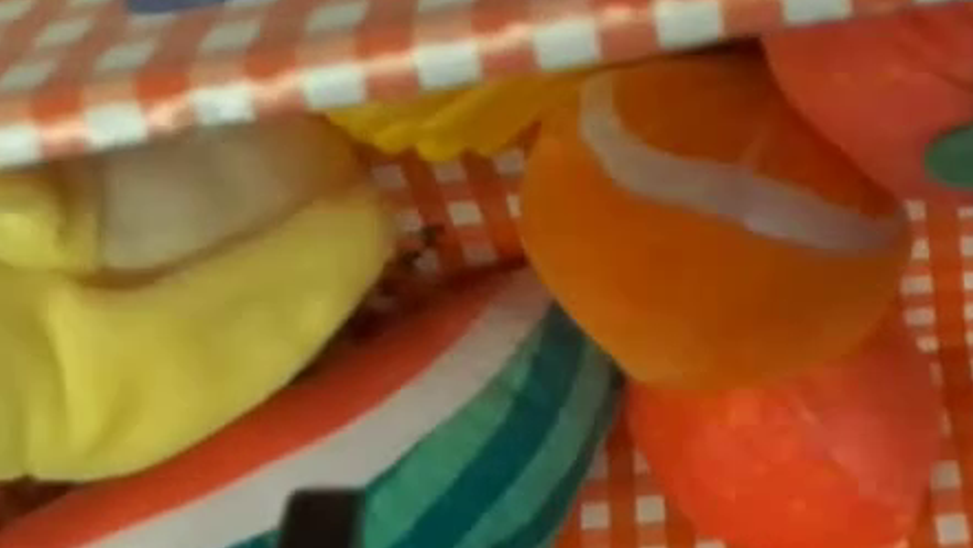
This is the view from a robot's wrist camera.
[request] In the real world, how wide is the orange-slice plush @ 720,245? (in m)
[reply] Maybe 0.052 m.
